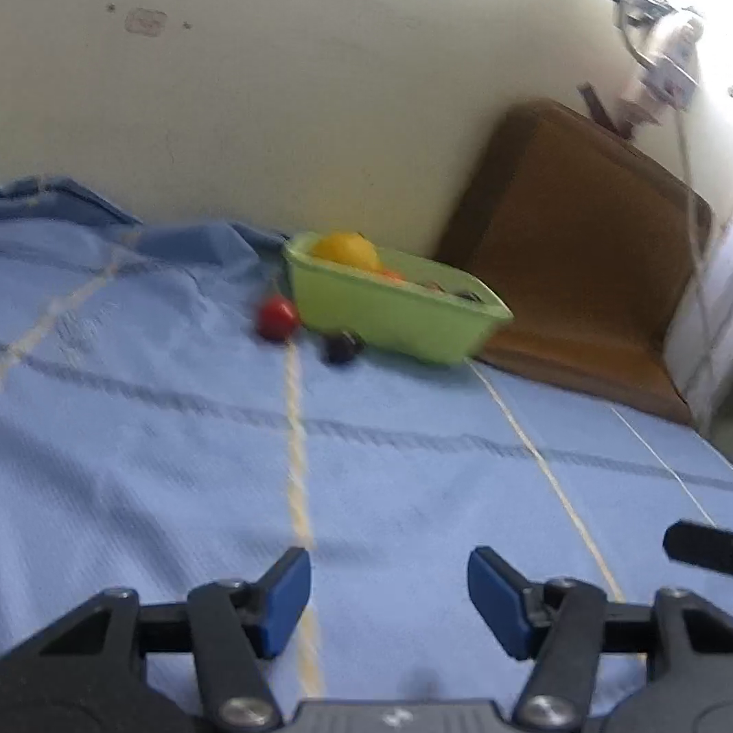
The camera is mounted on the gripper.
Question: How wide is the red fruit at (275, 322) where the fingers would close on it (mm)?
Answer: 29 mm

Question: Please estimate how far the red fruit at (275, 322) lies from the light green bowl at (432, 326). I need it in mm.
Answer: 112 mm

